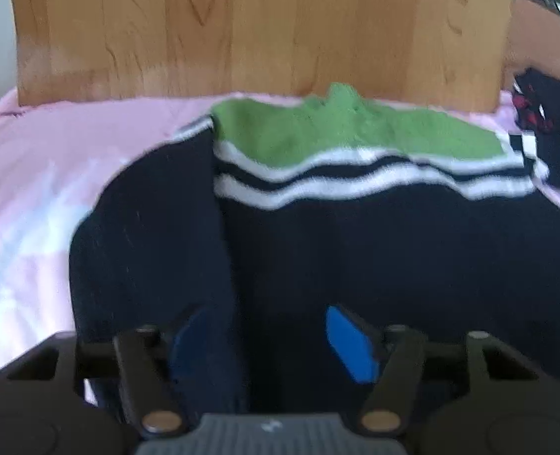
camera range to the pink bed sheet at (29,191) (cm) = 28
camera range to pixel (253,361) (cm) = 18
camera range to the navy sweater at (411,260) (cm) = 24
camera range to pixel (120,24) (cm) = 41
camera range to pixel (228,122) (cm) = 35
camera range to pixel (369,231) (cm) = 25
